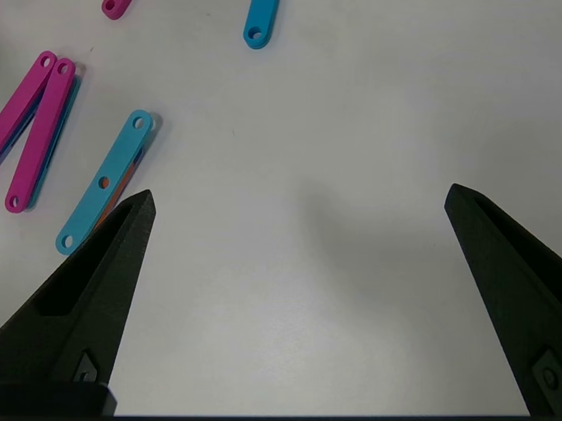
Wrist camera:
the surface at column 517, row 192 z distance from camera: 0.217 metres
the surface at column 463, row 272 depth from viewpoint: 0.215 metres
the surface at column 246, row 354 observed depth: 0.235 metres
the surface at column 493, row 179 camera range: 0.221 metres
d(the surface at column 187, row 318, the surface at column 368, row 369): 0.118 metres
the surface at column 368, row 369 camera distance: 0.217 metres
